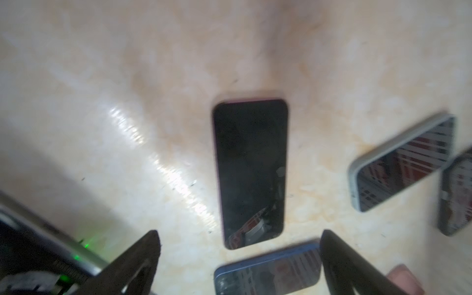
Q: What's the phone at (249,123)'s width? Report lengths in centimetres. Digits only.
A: 6.9
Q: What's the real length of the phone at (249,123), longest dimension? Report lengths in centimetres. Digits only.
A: 14.7
